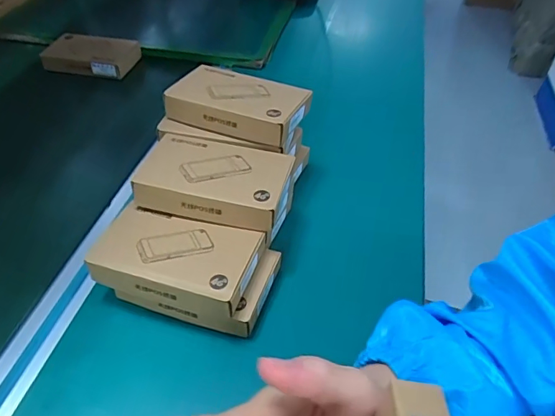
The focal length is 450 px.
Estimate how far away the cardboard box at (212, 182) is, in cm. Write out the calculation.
Edges: (140, 164), (289, 209)
Real size ≈ 14.4 cm
Apparent size = √((289 − 140)² + (209 − 164)²) = 156 px
Depth = focal length × real size / apparent size = 450 × 14.4 / 156 = 41.5 cm
